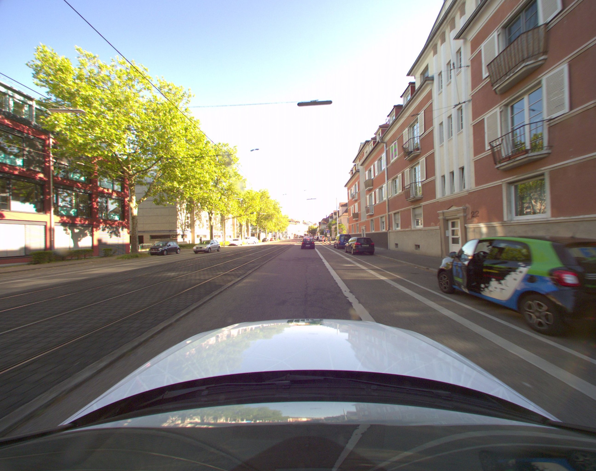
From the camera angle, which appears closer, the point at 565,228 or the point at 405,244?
the point at 565,228

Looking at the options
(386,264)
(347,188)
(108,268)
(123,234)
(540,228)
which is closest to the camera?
(540,228)

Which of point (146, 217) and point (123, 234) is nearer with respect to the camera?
point (123, 234)

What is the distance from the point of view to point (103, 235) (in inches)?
887

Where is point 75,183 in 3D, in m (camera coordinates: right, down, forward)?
(-20.22, -4.43, 19.91)

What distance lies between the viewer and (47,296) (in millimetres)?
5840

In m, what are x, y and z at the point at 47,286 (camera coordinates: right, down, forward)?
(-8.14, 1.65, 7.13)

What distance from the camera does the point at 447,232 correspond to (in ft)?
42.4

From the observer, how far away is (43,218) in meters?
17.4

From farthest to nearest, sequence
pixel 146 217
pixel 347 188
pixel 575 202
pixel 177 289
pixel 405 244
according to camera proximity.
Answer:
pixel 347 188 → pixel 146 217 → pixel 405 244 → pixel 575 202 → pixel 177 289

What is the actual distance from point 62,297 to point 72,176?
70.7ft

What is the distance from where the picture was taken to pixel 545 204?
7496 millimetres

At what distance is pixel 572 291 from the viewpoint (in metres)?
3.24

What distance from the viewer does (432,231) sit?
14347 millimetres

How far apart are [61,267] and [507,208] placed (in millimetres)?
24526

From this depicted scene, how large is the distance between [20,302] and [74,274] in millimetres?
6927

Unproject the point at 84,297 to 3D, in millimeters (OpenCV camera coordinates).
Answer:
(-5433, 1557, 5568)

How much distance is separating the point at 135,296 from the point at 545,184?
12.9 m

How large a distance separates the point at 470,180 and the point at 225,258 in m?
14.8

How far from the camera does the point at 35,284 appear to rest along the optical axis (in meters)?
8.10

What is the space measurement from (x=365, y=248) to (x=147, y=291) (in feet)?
48.6

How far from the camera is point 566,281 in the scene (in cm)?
333

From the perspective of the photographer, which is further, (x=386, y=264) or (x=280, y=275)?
(x=386, y=264)
